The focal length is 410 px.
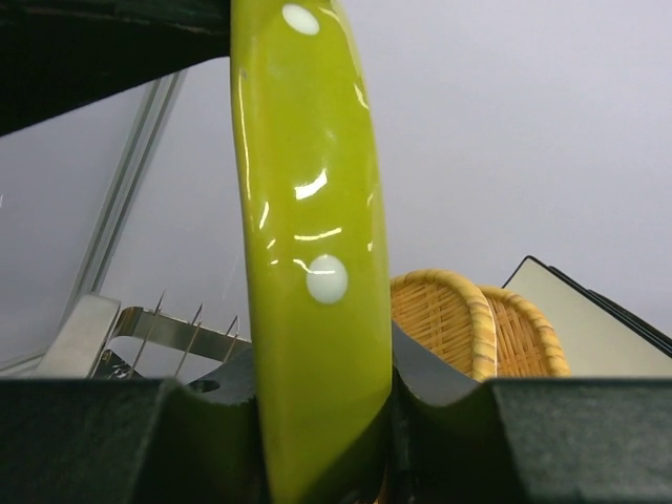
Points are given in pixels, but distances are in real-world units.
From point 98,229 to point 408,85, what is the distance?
0.541 metres

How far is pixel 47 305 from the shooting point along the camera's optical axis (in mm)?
681

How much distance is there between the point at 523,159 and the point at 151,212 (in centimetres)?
56.4

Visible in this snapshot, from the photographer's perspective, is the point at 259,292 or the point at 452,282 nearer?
the point at 259,292

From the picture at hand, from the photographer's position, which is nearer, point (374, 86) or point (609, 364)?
point (609, 364)

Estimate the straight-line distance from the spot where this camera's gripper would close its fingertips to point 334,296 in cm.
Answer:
8.3

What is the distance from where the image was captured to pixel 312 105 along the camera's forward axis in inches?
2.72

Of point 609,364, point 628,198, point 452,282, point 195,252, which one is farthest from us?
point 195,252

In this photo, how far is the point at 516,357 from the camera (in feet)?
0.853

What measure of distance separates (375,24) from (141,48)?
529 millimetres

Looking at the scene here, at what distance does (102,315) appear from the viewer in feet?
0.717

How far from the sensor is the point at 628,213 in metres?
0.472

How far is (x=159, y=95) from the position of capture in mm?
610

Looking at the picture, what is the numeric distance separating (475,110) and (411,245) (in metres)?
0.185

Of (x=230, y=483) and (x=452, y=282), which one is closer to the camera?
(x=230, y=483)

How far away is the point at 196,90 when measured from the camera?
0.612 metres

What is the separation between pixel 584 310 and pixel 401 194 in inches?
11.60

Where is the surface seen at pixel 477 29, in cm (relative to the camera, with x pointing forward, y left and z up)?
(48.4, -16.3, 26.9)

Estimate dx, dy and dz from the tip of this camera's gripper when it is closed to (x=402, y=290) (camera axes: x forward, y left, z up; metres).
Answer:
(0.122, -0.043, -0.003)

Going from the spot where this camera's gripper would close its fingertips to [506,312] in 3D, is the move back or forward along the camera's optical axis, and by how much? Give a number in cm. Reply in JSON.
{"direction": "forward", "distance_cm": 12.8}

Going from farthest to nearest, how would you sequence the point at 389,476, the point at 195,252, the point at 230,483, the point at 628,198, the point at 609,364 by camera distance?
1. the point at 195,252
2. the point at 628,198
3. the point at 609,364
4. the point at 389,476
5. the point at 230,483

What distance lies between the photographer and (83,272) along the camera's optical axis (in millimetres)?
703

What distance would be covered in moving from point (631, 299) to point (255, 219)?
555mm

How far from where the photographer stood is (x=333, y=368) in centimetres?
6.9

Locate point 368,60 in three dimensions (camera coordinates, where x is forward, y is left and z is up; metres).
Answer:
(0.526, -0.036, 0.252)

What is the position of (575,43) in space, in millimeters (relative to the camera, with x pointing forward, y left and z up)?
(458, -266, 240)

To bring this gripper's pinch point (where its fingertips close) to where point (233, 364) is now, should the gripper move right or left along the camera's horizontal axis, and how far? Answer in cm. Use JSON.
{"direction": "left", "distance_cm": 2.1}
